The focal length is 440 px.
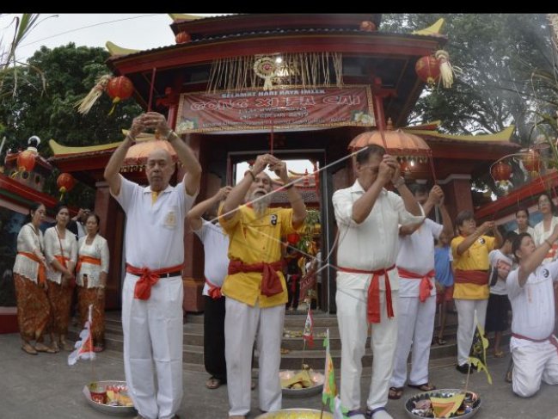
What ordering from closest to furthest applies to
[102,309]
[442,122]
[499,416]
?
1. [499,416]
2. [102,309]
3. [442,122]

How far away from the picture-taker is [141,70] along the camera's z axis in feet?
22.4

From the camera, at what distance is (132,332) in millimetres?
3009

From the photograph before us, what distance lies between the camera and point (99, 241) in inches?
221

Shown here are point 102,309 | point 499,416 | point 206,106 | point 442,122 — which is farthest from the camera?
point 442,122

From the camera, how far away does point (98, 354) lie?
5.28 metres

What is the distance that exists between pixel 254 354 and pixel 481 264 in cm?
256

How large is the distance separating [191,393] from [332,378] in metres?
2.07

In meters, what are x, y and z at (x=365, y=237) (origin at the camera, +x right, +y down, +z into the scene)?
(0.58, 0.18, 2.89)

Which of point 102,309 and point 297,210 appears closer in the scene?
point 297,210

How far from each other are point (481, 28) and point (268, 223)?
8.33m

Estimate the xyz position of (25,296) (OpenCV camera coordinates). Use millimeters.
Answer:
(-3036, 1039, 5276)

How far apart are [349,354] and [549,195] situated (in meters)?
3.01

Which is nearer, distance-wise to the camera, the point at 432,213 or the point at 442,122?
the point at 432,213

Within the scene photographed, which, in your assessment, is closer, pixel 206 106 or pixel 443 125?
pixel 206 106

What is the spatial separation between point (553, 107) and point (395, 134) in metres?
2.49

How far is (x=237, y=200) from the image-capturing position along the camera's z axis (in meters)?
2.93

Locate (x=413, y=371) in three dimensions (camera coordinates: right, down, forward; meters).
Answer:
(1.18, 1.41, 3.81)

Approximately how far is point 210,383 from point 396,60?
517 cm

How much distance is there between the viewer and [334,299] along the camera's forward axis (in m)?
6.45

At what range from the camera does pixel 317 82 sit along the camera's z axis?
269 inches

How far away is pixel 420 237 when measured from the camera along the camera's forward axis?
388 cm

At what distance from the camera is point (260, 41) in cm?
636
